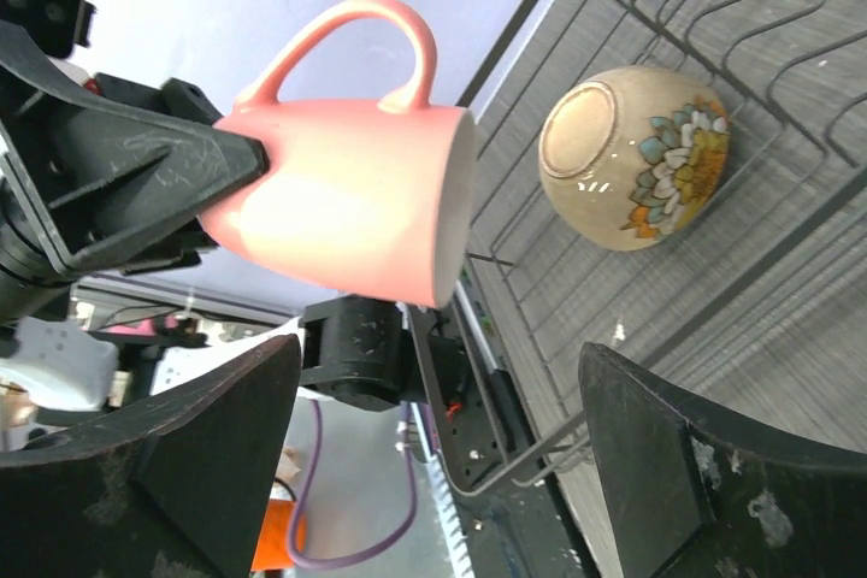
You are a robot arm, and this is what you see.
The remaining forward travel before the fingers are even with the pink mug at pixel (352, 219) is 5.6 cm.
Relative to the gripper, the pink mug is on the left.
